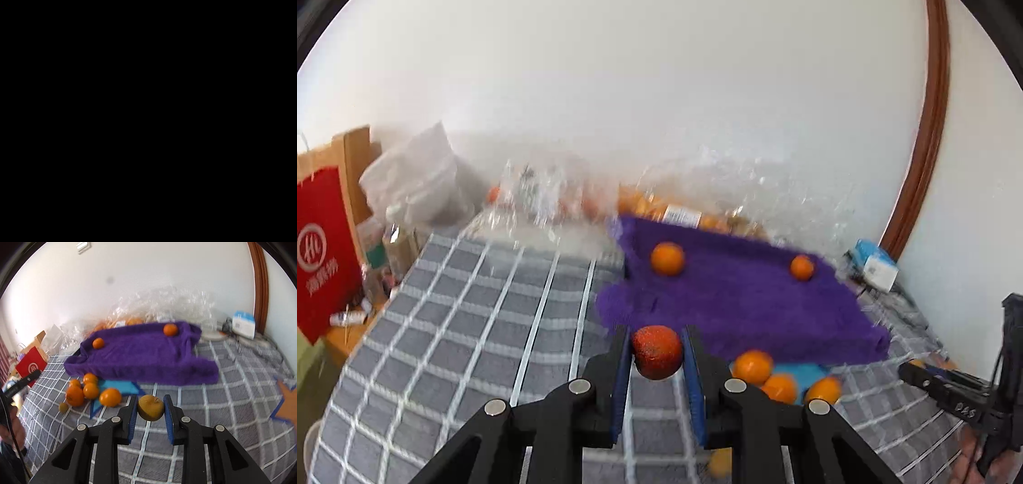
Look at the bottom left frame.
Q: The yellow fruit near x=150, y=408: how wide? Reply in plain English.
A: Just about 2.5 cm.
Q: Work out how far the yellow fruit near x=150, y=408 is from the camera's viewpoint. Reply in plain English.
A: I'd say 9.2 cm.
